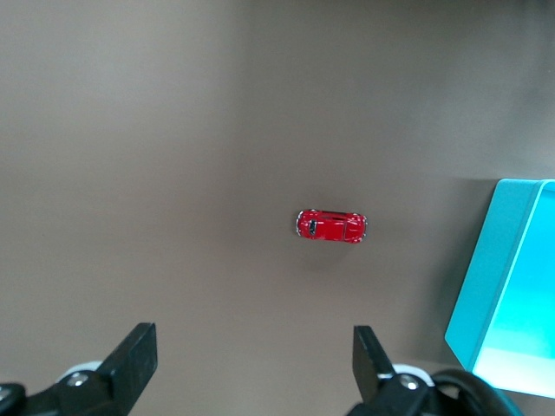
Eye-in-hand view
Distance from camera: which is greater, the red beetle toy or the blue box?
the blue box
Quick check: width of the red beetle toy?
4.5 cm
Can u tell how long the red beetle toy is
10.8 cm
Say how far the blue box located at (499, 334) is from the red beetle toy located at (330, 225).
38.6 cm
